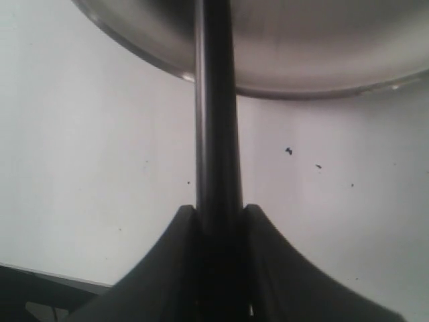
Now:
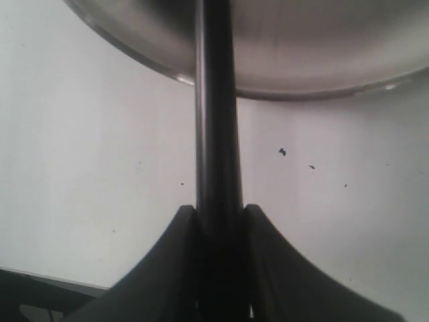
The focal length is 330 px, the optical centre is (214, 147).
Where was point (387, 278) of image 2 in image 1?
[390, 278]
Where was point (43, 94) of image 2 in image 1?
[48, 92]
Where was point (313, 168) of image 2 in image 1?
[319, 167]
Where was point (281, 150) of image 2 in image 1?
[287, 149]
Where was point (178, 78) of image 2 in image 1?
[184, 77]
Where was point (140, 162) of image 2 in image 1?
[144, 161]
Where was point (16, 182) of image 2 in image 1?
[20, 179]
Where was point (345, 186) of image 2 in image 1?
[350, 186]
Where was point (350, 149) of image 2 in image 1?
[354, 149]
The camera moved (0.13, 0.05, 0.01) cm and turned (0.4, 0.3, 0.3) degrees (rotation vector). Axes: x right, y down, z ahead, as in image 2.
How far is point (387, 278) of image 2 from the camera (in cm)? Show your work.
Match in image 1: (390, 278)
Lens distortion: small
Corrected for the turn = (390, 278) rotated by (-0.4, -0.3, -0.3) degrees = (389, 279)
Parallax in x = 389 − 387 = 2 px, too small to triangulate
Depth ≈ 14.6 cm
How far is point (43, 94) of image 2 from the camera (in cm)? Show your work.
Match in image 1: (48, 92)
Lens distortion: small
Corrected for the turn = (48, 92) rotated by (-0.4, -0.3, -0.3) degrees = (46, 95)
Parallax in x = 46 − 43 = 3 px, too small to triangulate
Depth ≈ 16.9 cm
